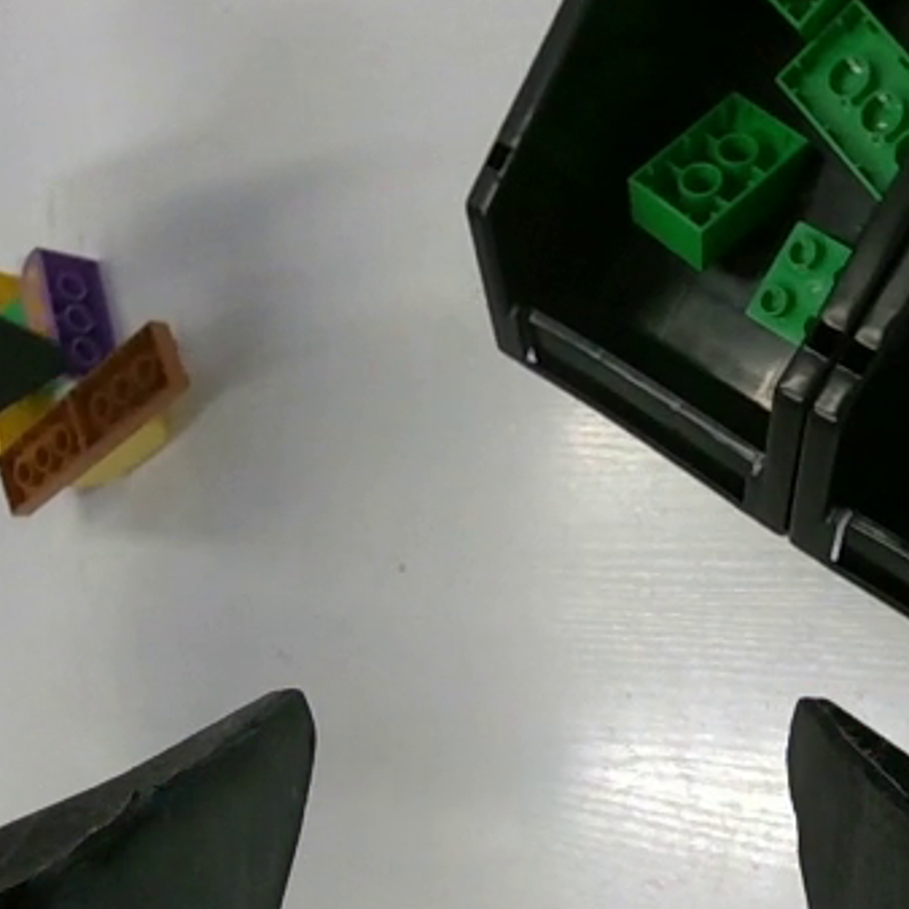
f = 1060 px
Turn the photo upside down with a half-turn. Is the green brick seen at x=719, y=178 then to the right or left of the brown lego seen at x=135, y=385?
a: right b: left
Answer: b
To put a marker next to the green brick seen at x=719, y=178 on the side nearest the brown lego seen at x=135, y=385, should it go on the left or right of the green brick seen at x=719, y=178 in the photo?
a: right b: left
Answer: b
